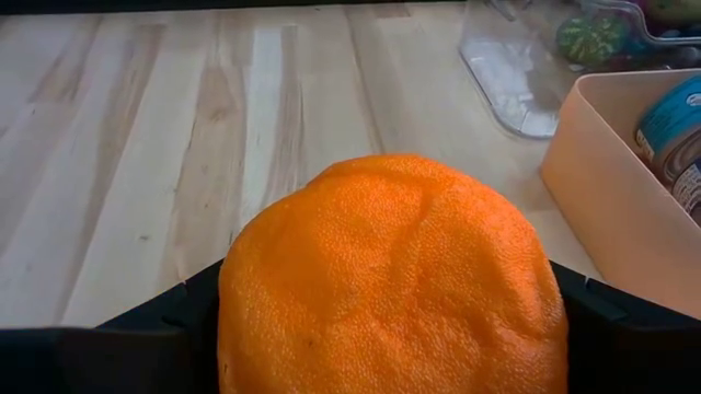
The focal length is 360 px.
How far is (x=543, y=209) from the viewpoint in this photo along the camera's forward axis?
0.763 feet

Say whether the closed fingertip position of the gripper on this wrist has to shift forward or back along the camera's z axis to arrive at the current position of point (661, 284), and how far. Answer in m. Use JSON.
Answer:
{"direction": "forward", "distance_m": 0.056}

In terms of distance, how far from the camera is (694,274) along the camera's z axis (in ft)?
0.487

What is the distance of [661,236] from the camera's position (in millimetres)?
161

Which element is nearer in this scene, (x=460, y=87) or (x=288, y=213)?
(x=288, y=213)

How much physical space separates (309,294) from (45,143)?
29.5cm

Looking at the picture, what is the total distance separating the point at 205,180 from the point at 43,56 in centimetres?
23.5

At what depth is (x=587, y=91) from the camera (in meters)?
0.217

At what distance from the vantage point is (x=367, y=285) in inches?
2.44

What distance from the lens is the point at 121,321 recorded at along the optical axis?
0.060m

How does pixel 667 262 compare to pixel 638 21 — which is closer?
pixel 667 262

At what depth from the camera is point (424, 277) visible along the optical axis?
6.4cm

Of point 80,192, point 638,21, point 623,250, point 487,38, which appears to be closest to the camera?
point 623,250

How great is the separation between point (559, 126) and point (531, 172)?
1.62 inches

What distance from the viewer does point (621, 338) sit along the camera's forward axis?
57mm

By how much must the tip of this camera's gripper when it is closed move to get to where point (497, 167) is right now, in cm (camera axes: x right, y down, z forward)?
(9.7, -3.7, 14.6)

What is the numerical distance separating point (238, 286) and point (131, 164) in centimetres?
22.7

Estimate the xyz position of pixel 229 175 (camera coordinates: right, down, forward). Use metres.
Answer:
(-0.081, -0.013, 0.243)

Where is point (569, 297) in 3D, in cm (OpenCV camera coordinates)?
(4.2, 2.0, 6.8)

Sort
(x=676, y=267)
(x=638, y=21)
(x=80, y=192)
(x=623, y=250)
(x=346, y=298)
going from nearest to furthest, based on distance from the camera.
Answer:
(x=346, y=298) → (x=676, y=267) → (x=623, y=250) → (x=80, y=192) → (x=638, y=21)

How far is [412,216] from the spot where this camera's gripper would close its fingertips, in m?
0.043

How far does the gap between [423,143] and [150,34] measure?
0.297 metres

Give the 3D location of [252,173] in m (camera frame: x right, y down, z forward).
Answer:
(-0.066, -0.014, 0.245)

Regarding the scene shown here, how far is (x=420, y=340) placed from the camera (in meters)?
0.060

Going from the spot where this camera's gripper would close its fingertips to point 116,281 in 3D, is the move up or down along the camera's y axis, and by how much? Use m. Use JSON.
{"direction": "down", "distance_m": 0.029}

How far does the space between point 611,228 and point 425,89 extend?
0.588 feet

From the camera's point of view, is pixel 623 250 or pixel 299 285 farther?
pixel 623 250
